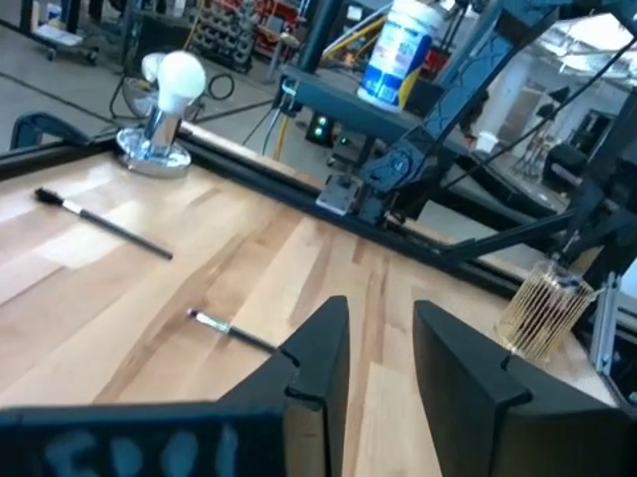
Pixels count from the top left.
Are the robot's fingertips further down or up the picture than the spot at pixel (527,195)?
Down.
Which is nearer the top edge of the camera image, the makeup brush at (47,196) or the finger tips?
The makeup brush at (47,196).
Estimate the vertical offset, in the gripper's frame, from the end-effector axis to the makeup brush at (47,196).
46 mm down.
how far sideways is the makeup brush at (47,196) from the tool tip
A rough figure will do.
309 mm left.
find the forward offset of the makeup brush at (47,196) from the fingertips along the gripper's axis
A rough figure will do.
314 mm.
